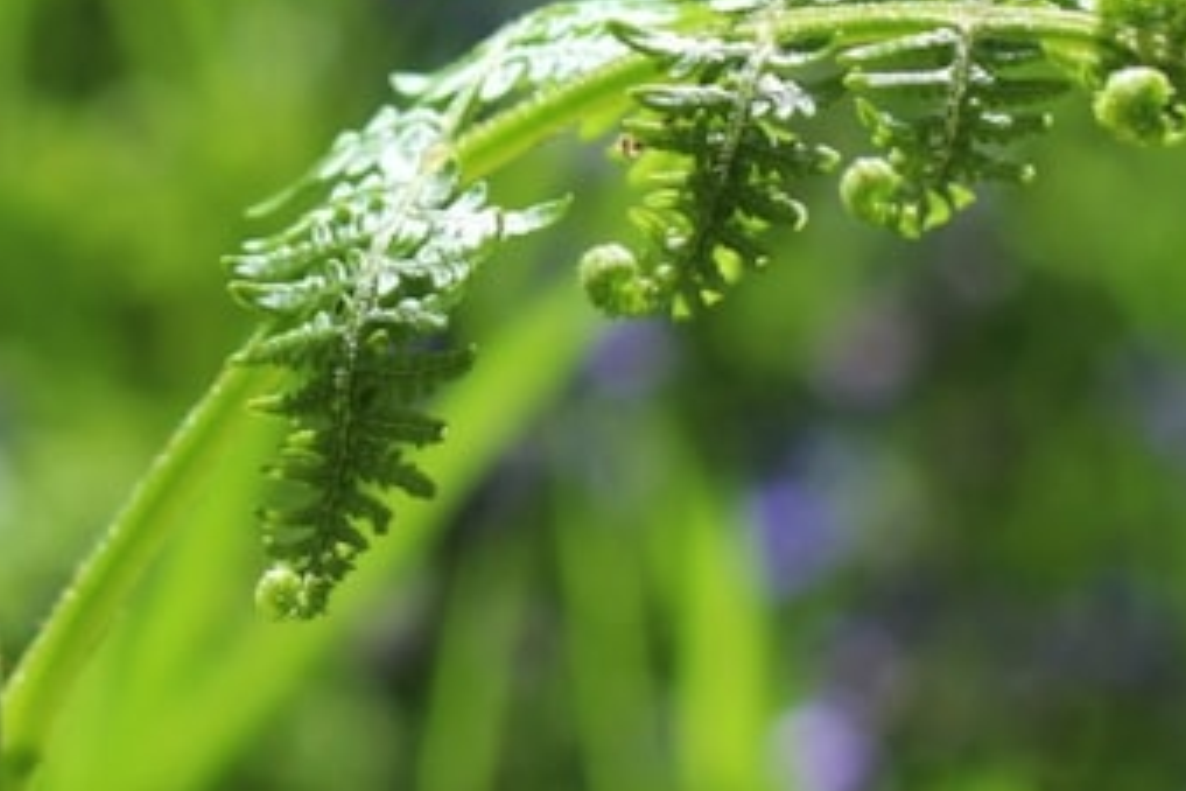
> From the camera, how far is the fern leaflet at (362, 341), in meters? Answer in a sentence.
The camera is 0.465 meters from the fern leaflet at (362, 341).
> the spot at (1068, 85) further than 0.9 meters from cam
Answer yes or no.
no
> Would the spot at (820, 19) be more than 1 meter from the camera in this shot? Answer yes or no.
no
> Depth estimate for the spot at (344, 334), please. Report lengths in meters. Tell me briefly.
0.465 meters.
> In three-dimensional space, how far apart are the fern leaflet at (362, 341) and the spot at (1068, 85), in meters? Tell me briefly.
About 0.067 meters apart.
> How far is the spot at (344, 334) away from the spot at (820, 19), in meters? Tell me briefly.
Estimated: 0.051 meters.
